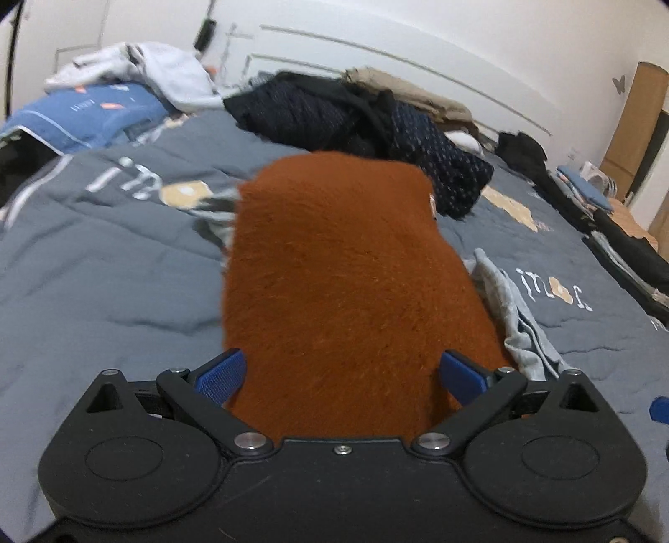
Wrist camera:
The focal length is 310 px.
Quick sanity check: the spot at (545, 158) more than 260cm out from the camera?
no
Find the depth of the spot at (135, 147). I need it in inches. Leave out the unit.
12.9
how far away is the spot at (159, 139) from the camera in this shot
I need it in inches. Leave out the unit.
17.3
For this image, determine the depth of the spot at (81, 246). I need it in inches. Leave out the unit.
8.1
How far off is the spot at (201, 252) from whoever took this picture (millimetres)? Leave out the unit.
251
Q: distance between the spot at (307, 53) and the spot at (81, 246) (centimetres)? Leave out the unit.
147.4
